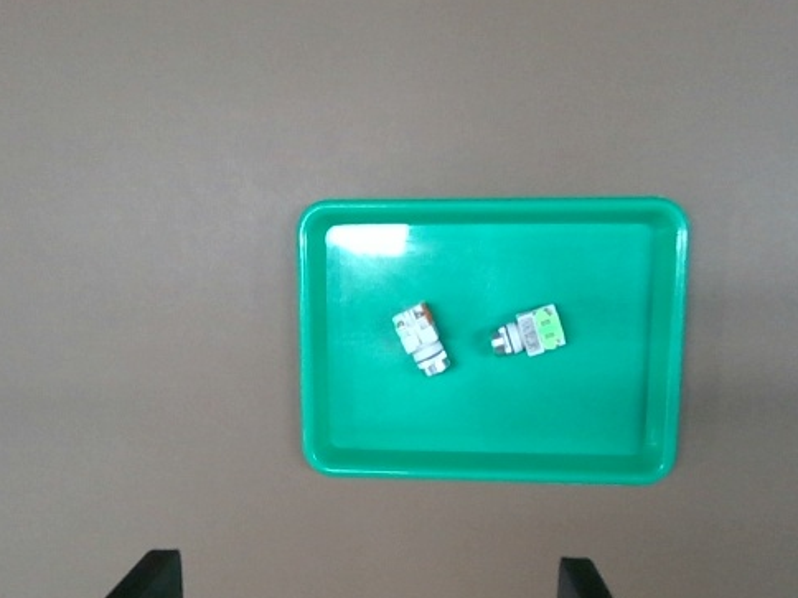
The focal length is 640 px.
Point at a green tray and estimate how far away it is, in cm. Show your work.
Pixel: (582, 412)
Endpoints: (300, 341), (681, 341)
Size in pixels = 681 - 300 = 381 px
Physical size ≈ 33.6 cm
Distance = focal length × physical size / size in pixels = 640 × 33.6 / 381 = 56.4 cm
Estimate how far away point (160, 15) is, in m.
0.571
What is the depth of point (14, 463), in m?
0.646
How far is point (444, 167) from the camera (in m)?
0.570
